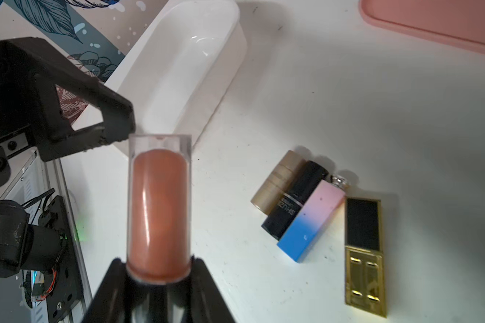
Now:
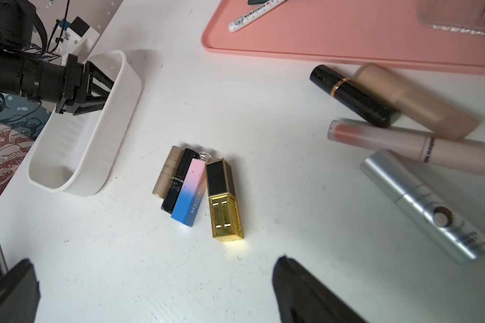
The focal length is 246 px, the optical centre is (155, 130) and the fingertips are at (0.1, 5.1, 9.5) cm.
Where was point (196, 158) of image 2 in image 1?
[327, 181]
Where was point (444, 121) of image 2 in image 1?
out of view
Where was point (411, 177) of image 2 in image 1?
out of view
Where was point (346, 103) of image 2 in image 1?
out of view
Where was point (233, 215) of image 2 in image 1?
[382, 284]
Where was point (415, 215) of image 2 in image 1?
out of view
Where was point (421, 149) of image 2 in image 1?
out of view
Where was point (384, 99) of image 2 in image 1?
out of view
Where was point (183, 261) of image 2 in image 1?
[281, 299]
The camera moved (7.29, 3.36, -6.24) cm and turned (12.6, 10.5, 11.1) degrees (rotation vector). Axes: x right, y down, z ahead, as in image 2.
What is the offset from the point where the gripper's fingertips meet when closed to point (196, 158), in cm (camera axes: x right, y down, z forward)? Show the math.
Same point in image 1: (327, 181)
Lens distortion: small
Without the rotation = (327, 181) rotated by (-12.6, -10.5, -11.1) degrees = (285, 203)
Disparity in x = 285 - 196 = 89 px
Pixels from centre = 285 - 155 = 130 px
Depth = (focal length × move right - pixels from centre × move ahead) / disparity = (246 × 7.29 - 130 × (-6.24)) / 89 = (1793.34 - (-811.2)) / 89 = 2604.54 / 89 = 29.3 cm
Right of the camera ≈ 4.9 cm
Down from the camera ≈ 3.1 cm
From the fingertips = (right, down, depth) - fingertips = (4.9, 3.1, 29.3) - (0.1, 5.1, 9.5) = (4.8, -2.0, 19.8) cm
Between the fingers? no
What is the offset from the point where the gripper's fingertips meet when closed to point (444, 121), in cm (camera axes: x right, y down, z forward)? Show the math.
Same point in image 1: out of view, so can't triangulate
Estimated depth ≈ 18.2 cm
Right of the camera = (x - centre x) × depth / focal length = (444 - 155) × 18.2 / 246 = 21.4 cm
Down from the camera = (y - centre y) × depth / focal length = (121 - 130) × 18.2 / 246 = -0.7 cm
From the fingertips = (right, down, depth) - fingertips = (21.4, -0.7, 18.2) - (0.1, 5.1, 9.5) = (21.3, -5.8, 8.7) cm
Between the fingers? no
